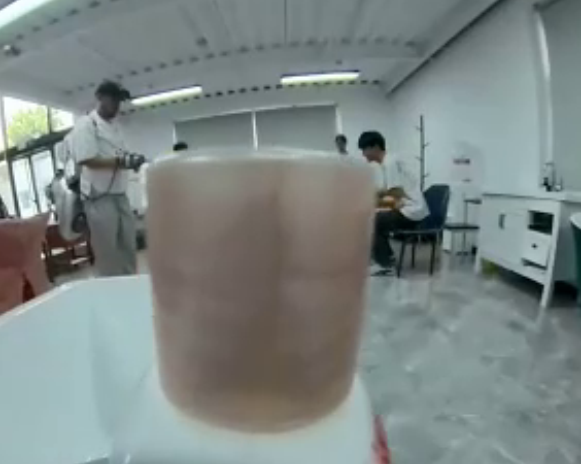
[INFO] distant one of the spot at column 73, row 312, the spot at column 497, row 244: the spot at column 497, row 244
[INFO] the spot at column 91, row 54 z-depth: 11.4 feet
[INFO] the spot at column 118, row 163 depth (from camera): 6.5 feet
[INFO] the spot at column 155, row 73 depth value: 15.0 feet
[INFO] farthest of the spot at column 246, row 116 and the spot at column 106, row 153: the spot at column 246, row 116
